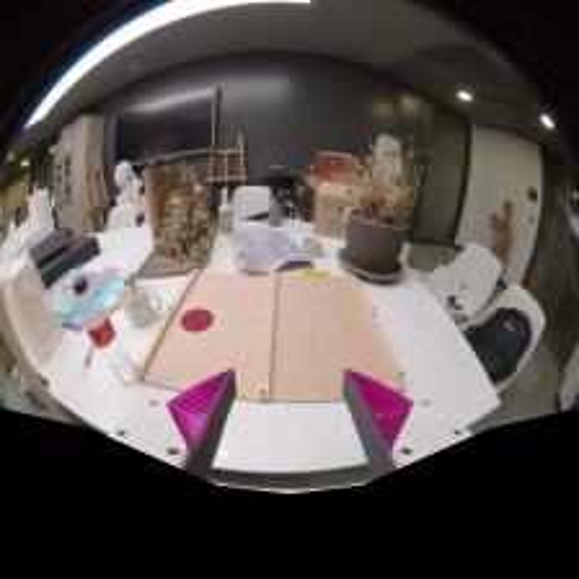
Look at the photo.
Input: Is the point at [288, 259] in excess of 500 mm from the lens? Write 1 for yes and 0 for no.
Output: 1
Input: Is the tan mat near [280, 332] in excess of 1200 mm from the lens? Write 1 for yes and 0 for no.
Output: 0
Input: Is the white table near [440, 363] in excess of 1000 mm from the lens? Write 1 for yes and 0 for no.
Output: 0
